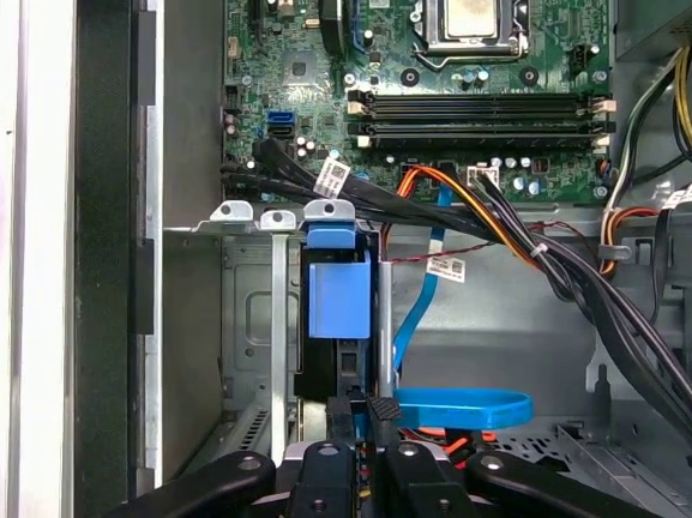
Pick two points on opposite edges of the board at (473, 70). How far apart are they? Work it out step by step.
Real size ≈ 24.5 cm
Opposite edges: (227, 65), (608, 74)
Size in the image = sqrt((608 - 227)^2 + (74 - 65)^2) = 381 px
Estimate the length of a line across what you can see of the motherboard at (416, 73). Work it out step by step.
Real size ≈ 24.7 cm
Opposite edges: (226, 73), (609, 73)
Size in the image = 609 - 226 = 383 px
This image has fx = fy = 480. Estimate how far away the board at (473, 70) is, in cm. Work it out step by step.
Distance = focal length * real size / size in the image = 480 * 24.5 / 381 = 30.9 cm
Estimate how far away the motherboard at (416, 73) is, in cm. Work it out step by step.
Distance = focal length * real size / size in the image = 480 * 24.7 / 383 = 31.0 cm
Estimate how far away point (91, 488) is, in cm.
15.3
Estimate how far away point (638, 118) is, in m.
0.29
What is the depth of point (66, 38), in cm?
34.1
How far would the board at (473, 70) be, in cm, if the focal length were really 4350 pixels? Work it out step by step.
Distance = focal length * real size / size in the image = 4350 * 24.5 / 381 = 279.7 cm
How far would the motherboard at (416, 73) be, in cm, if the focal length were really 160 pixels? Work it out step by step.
Distance = focal length * real size / size in the image = 160 * 24.7 / 383 = 10.3 cm
